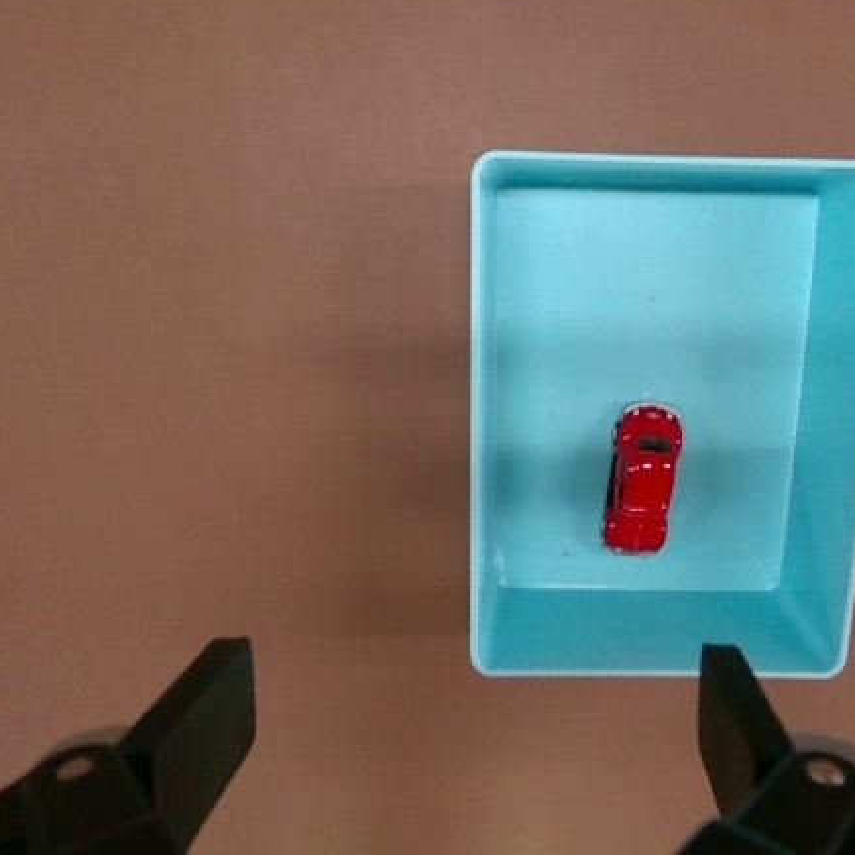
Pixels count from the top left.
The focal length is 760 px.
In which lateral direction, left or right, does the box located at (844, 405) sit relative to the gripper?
right

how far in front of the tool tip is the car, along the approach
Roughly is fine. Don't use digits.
thirty-three centimetres

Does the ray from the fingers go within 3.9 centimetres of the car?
nope

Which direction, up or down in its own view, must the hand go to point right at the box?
up

